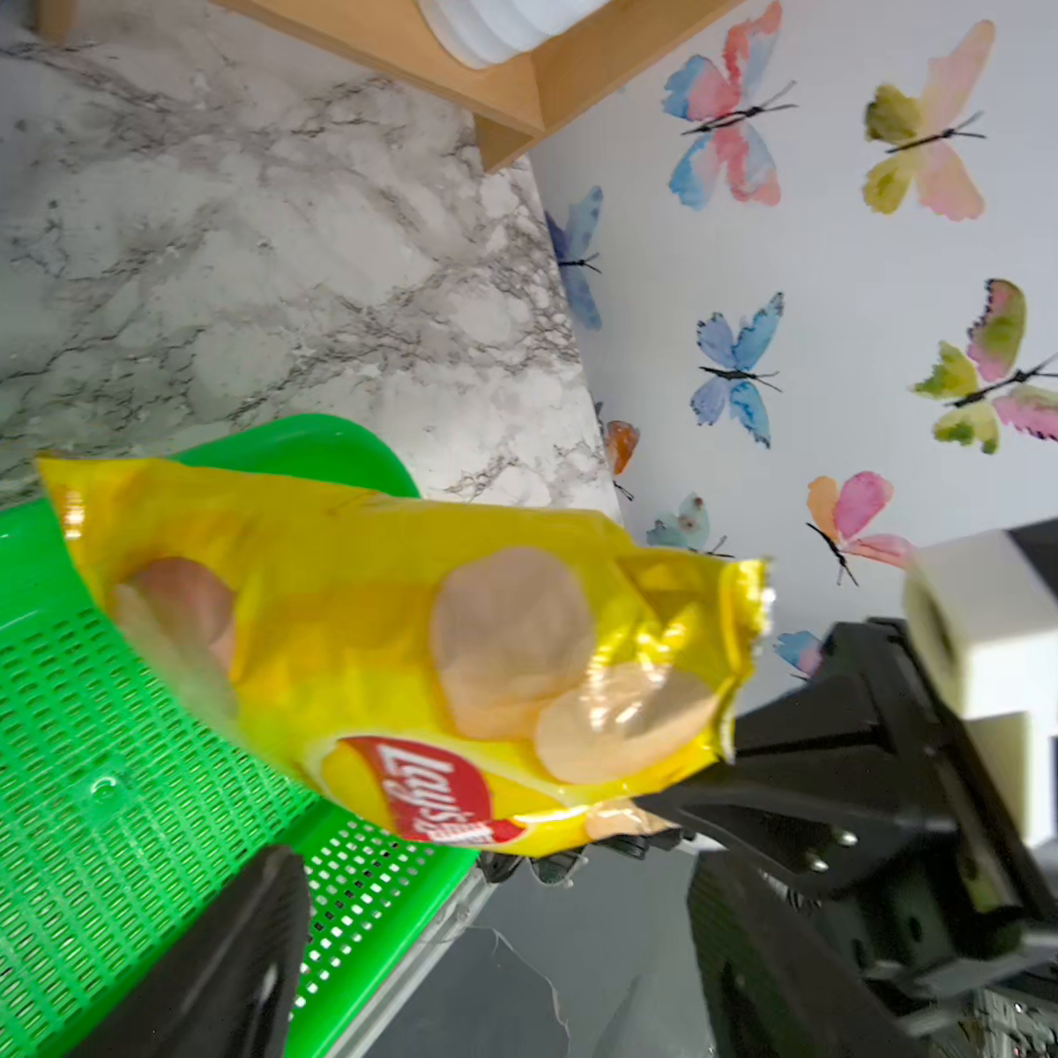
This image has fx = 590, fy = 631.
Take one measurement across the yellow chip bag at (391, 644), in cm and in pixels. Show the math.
Physical size: about 7.7 cm
Edge pixels: (370, 820), (409, 500)
Size in the image = sqrt((409 - 370)^2 + (820 - 500)^2) = 322 px
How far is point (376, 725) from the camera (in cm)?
13.2
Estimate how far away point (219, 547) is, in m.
0.147
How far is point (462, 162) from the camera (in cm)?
54.8
